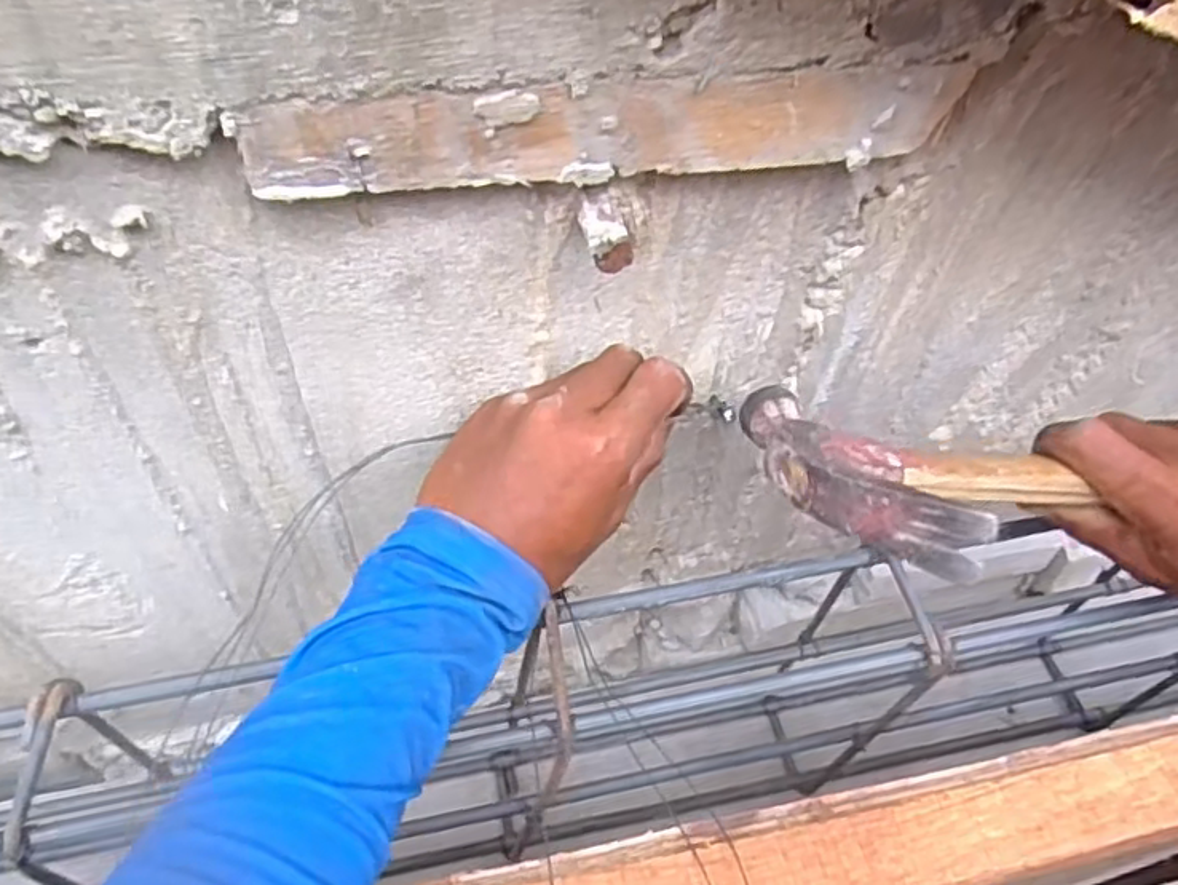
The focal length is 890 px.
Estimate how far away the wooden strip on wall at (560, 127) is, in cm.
29.0
